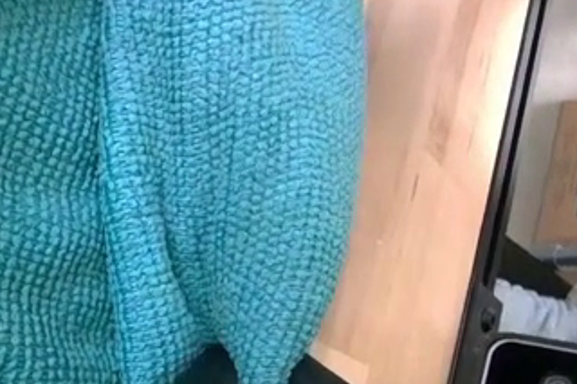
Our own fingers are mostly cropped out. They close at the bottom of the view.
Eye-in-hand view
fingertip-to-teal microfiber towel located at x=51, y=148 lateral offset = 0.038 meters left
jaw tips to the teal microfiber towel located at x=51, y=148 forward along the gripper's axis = 0.006 meters
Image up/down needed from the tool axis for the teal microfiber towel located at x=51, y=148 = up
